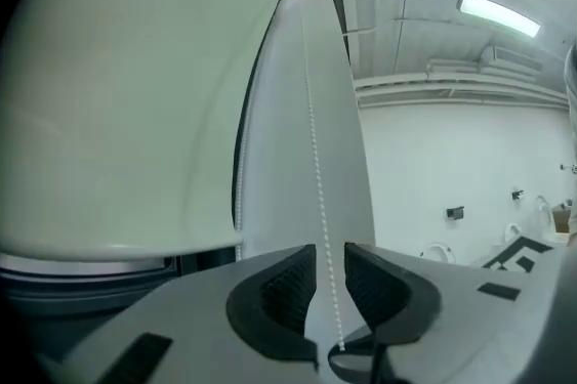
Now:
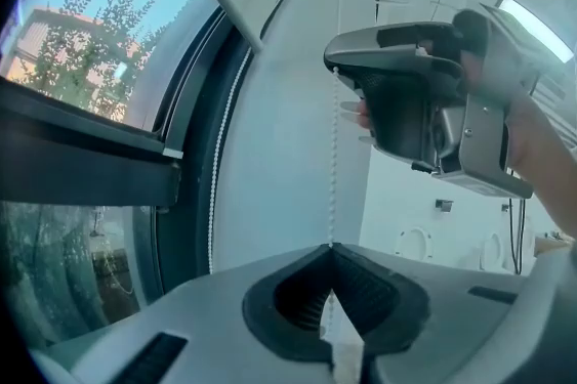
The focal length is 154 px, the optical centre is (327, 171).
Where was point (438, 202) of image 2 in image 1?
[449, 211]
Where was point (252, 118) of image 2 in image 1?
[255, 229]
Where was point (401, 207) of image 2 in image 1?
[413, 226]
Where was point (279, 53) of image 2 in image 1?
[264, 151]
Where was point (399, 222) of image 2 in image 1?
[415, 242]
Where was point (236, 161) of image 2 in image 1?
hidden
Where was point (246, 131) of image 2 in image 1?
[253, 243]
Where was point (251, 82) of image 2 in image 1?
[244, 188]
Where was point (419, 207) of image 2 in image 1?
[431, 221]
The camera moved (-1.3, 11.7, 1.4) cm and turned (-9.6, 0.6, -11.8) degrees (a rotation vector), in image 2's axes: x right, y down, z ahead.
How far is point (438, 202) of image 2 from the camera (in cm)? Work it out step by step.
In image 1: (449, 211)
Lens distortion: too large to triangulate
Estimated depth ≈ 148.7 cm
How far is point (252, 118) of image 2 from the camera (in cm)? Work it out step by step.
In image 1: (255, 229)
Lens distortion: too large to triangulate
Estimated depth ≈ 23.0 cm
